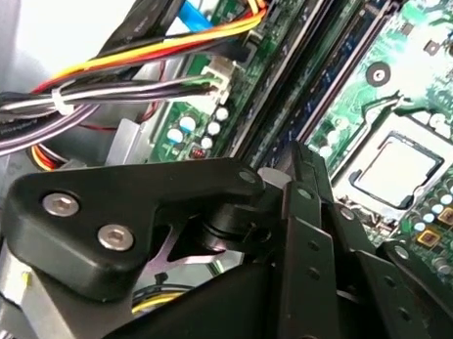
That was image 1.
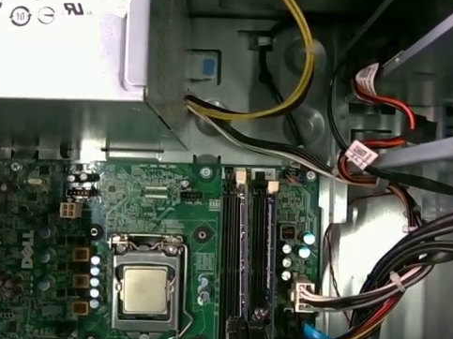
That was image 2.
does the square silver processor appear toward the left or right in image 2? Left
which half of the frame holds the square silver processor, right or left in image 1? Right
